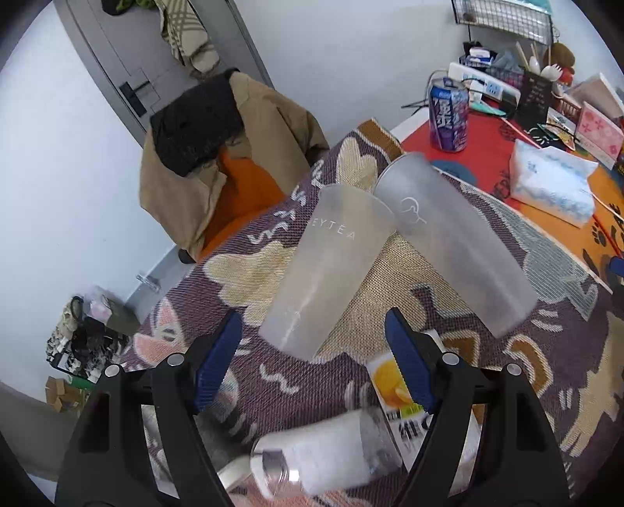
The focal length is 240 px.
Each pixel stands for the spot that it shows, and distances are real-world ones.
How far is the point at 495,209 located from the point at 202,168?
0.720 meters

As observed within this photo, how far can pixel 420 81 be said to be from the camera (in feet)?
2.136

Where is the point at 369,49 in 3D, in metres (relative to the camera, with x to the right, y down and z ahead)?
(0.224, -0.786, 0.673)

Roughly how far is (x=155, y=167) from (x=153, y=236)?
90.4cm

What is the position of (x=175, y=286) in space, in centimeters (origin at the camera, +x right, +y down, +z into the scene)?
(-17.5, 4.7, 26.9)

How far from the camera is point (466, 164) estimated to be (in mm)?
293

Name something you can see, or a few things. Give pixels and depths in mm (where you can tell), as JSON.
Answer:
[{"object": "lemon-labelled bottle", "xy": [394, 386], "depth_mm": 134}, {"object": "plastic bottle", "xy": [328, 456]}, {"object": "coat-draped chair", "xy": [222, 164], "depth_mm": 653}, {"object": "greyer cup", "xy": [452, 242], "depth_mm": 177}]

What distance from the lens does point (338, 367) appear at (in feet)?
0.675

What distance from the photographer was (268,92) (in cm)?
50.6

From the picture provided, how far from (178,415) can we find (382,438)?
0.135 meters

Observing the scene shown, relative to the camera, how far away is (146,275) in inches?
53.87

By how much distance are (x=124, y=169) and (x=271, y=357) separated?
1.355m

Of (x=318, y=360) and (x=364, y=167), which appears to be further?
(x=364, y=167)

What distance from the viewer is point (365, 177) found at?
288 millimetres

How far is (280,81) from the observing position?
1.216 metres

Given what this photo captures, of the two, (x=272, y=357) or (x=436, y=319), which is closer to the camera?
(x=436, y=319)

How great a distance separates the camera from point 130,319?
4.131ft

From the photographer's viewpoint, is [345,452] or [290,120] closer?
[345,452]
